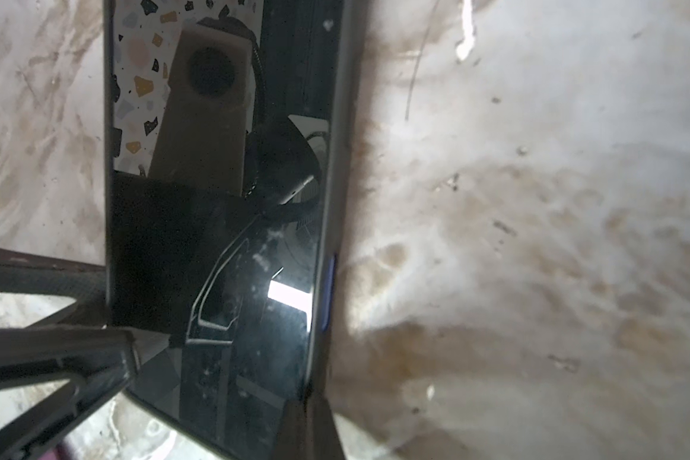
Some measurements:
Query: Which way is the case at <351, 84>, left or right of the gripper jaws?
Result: Right.
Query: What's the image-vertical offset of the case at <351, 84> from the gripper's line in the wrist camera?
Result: 0.07 m up.
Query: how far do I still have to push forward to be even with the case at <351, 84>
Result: Approximately 0.03 m.
